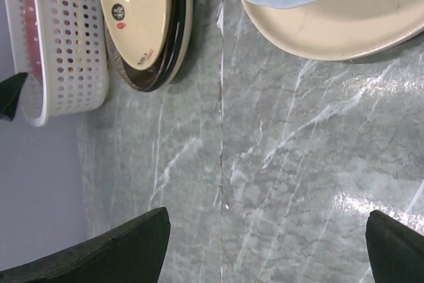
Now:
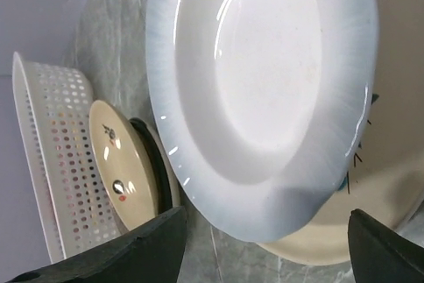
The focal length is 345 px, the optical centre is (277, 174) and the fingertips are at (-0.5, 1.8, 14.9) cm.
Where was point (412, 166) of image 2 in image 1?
out of view
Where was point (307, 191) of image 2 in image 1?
out of view
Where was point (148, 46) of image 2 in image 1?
out of view
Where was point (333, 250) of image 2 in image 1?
[376, 41]
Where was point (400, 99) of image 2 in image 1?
out of view
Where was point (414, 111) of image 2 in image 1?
out of view
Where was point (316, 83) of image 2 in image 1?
out of view
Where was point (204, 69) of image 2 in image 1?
out of view
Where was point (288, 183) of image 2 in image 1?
out of view
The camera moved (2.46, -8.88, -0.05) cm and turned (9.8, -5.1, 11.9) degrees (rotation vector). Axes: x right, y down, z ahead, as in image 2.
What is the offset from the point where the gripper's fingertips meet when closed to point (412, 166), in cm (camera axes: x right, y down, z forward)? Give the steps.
In image 1: out of view, so can't triangulate
Depth ≈ 14.4 cm
Right of the camera = (x - centre x) * depth / focal length = (412 - 277) * 14.4 / 345 = 5.6 cm
Down from the camera = (y - centre y) * depth / focal length = (166 - 174) * 14.4 / 345 = -0.3 cm
From the fingertips = (right, down, depth) - fingertips = (5.6, -0.3, 14.4) - (-0.5, 1.8, 14.9) = (6.1, -2.1, -0.5) cm
Would the fingertips close on that exact spot? no
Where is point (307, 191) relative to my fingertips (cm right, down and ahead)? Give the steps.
In image 1: out of view, so can't triangulate
Depth ≈ 14.1 cm
Right of the camera = (x - centre x) * depth / focal length = (307 - 277) * 14.1 / 345 = 1.2 cm
Down from the camera = (y - centre y) * depth / focal length = (191 - 174) * 14.1 / 345 = 0.7 cm
From the fingertips = (right, down, depth) - fingertips = (1.2, 0.7, 14.1) - (-0.5, 1.8, 14.9) = (1.7, -1.1, -0.8) cm
Would the fingertips close on that exact spot? maybe
